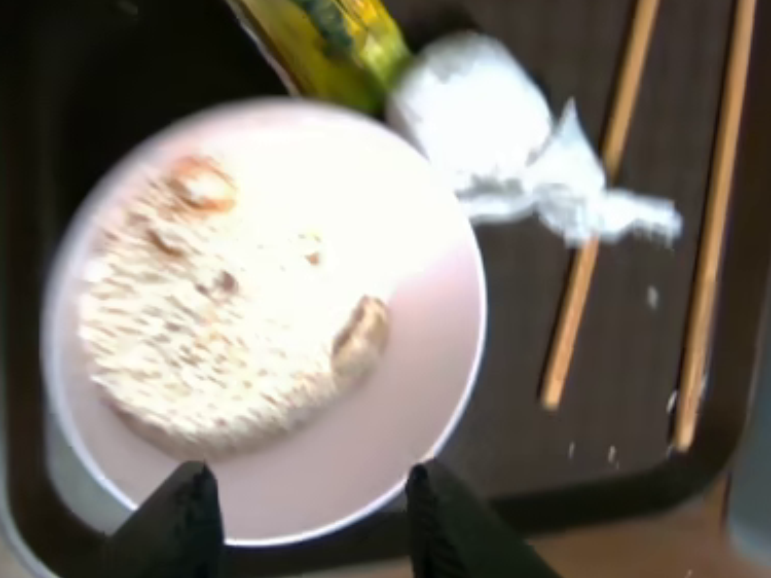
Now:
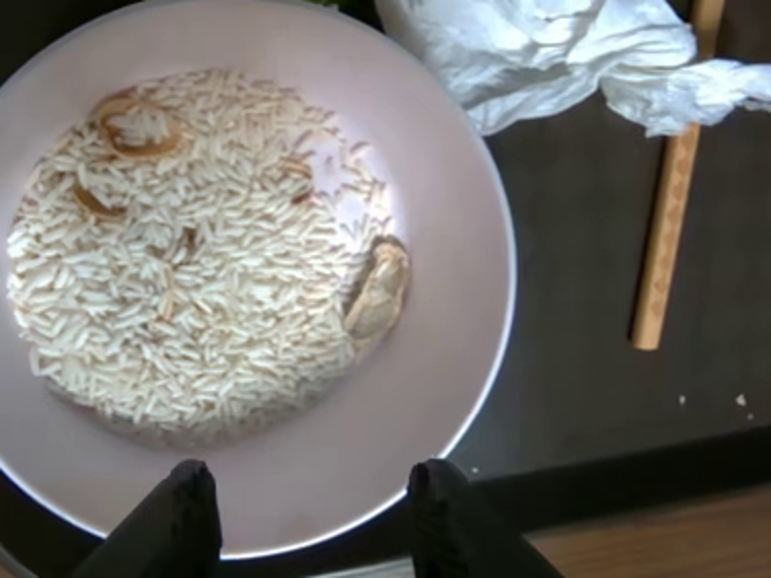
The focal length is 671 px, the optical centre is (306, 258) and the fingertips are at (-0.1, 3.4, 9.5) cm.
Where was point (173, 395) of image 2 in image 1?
[198, 411]
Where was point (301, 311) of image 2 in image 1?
[301, 351]
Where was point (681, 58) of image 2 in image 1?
[596, 186]
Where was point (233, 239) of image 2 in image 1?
[259, 286]
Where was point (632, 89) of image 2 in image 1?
[561, 202]
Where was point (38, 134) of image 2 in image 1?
[129, 184]
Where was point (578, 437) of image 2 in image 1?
[496, 474]
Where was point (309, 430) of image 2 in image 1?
[295, 451]
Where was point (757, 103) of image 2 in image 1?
[642, 223]
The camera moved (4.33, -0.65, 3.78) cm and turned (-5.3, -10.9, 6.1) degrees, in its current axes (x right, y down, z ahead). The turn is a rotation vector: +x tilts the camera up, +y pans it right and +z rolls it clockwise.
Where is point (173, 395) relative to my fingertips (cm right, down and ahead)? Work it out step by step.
In image 1: (198, 411)
Lens distortion: small
Without the rotation = (198, 411) rotated by (5.3, 10.9, -6.1) degrees = (340, 349)
Parallax in x = 340 - 173 = 167 px
Pixels from centre = 340 - 306 = 34 px
Depth = (focal length · move right - pixels from centre · move ahead) / parallax = (671 · 4.33 - 34 · 3.78) / 167 = (2905.43 - 128.52) / 167 = 2776.91 / 167 = 16.6 cm
Right of the camera = (x - centre x) · depth / focal length = (173 - 306) · 16.6 / 671 = -3.3 cm
Down from the camera = (y - centre y) · depth / focal length = (395 - 258) · 16.6 / 671 = 3.4 cm
From the fingertips = (right, down, depth) - fingertips = (-3.3, 3.4, 16.6) - (-0.1, 3.4, 9.5) = (-3.2, 0.0, 7.1) cm
Between the fingers? no
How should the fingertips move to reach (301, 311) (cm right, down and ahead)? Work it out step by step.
In image 1: (301, 351)
Lens distortion: small
Without the rotation = (301, 351) rotated by (5.3, 10.9, -6.1) degrees = (436, 283)
Parallax in x = 436 - 301 = 135 px
Pixels from centre = 436 - 306 = 130 px
Depth = (focal length · move right - pixels from centre · move ahead) / parallax = (671 · 4.33 - 130 · 3.78) / 135 = (2905.43 - 491.4) / 135 = 2414.03 / 135 = 17.9 cm
Right of the camera = (x - centre x) · depth / focal length = (301 - 306) · 17.9 / 671 = -0.1 cm
Down from the camera = (y - centre y) · depth / focal length = (311 - 258) · 17.9 / 671 = 1.4 cm
From the fingertips = (right, down, depth) - fingertips = (-0.1, 1.4, 17.9) - (-0.1, 3.4, 9.5) = (0.0, -2.0, 8.4) cm
Between the fingers? no
